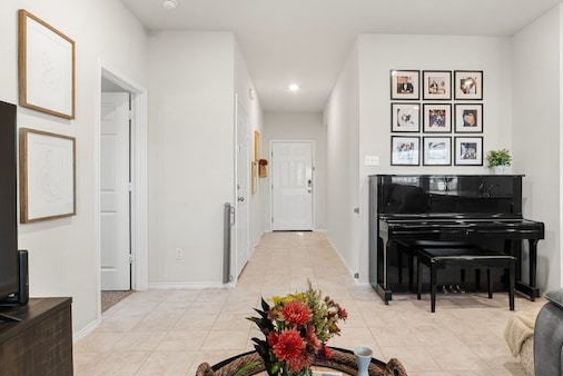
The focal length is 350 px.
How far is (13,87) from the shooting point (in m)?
1.96

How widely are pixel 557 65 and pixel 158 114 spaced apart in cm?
376

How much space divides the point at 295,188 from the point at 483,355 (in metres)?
5.73

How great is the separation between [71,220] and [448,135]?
3446 mm

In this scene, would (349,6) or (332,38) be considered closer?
(349,6)

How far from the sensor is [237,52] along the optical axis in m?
3.98

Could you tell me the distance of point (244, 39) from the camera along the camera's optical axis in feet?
12.8

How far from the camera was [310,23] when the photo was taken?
11.4 ft

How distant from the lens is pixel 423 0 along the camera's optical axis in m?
2.96

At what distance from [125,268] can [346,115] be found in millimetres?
3068

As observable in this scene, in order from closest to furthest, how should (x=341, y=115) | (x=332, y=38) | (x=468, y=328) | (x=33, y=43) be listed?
(x=33, y=43)
(x=468, y=328)
(x=332, y=38)
(x=341, y=115)

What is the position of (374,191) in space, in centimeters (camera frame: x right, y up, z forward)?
(93, -4, 346)

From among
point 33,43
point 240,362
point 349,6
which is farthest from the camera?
point 349,6

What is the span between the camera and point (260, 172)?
6.76 m

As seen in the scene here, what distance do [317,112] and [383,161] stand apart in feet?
14.3

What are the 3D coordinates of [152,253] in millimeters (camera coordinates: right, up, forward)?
(-1294, -657, 3671)

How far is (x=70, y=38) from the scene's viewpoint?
243 cm

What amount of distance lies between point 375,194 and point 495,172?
4.34 feet

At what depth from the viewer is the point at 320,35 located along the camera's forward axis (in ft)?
12.2

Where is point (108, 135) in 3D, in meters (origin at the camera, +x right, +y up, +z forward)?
(-1.71, 0.53, 3.60)

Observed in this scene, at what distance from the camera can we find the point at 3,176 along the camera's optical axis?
4.96 ft

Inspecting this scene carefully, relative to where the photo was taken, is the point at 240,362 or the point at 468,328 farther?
the point at 468,328
